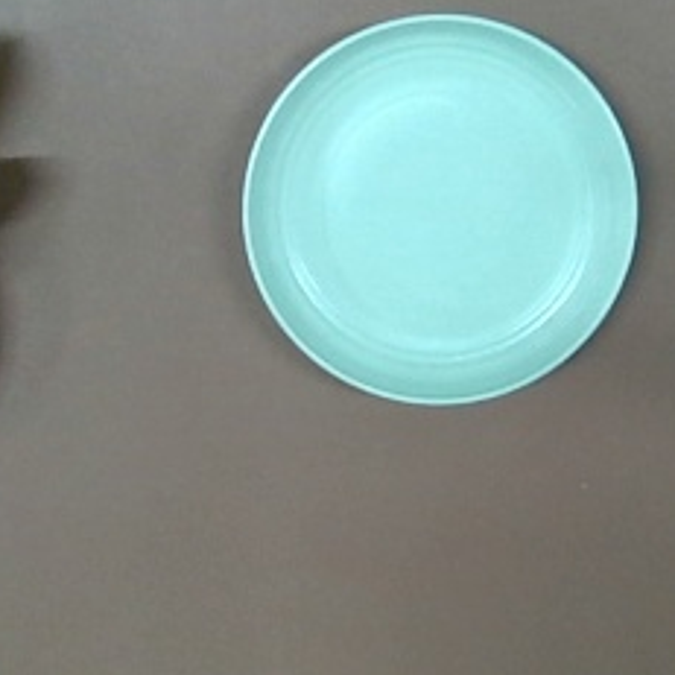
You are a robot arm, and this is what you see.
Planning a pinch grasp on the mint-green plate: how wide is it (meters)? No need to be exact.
0.20 m.

